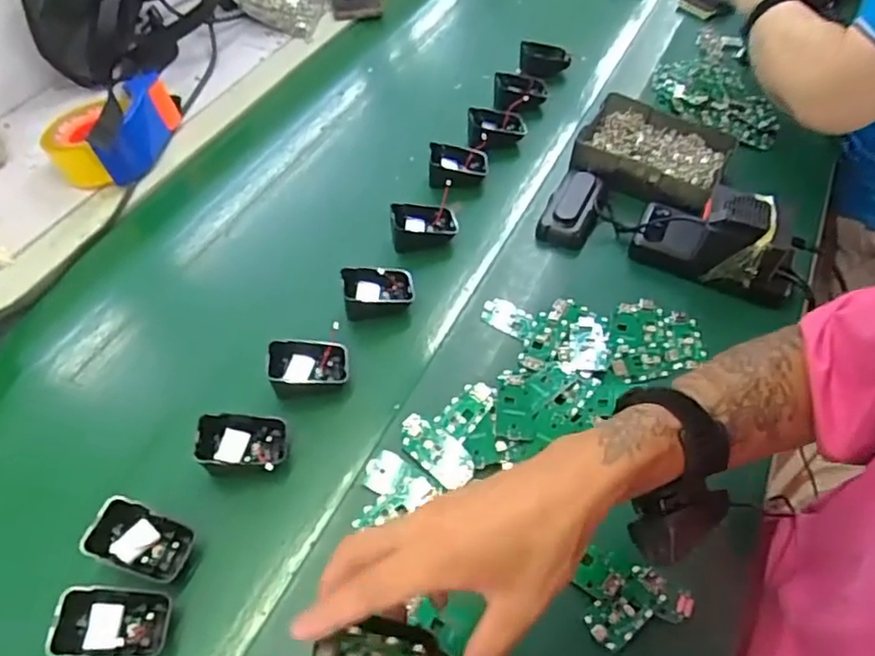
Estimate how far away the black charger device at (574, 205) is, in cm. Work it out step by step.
Edges: (591, 172), (555, 247)
Real size ≈ 8.9 cm
Size in the image = √((591 - 555)² + (247 - 172)²) = 83 px
Focal length ≈ 650 px
Depth = focal length · real size / size in the image = 650 · 8.9 / 83 = 69.7 cm
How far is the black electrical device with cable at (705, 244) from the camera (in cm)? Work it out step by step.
Edges: (635, 231), (793, 284)
Real size ≈ 16.5 cm
Size in the image = √((793 - 635)² + (284 - 231)²) = 167 px
Depth = focal length · real size / size in the image = 650 · 16.5 / 167 = 64.2 cm
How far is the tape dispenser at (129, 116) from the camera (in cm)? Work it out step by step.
Edges: (58, 169), (178, 107)
Real size ≈ 16.0 cm
Size in the image = √((178 - 58)² + (169 - 107)²) = 135 px
Depth = focal length · real size / size in the image = 650 · 16.0 / 135 = 77.0 cm
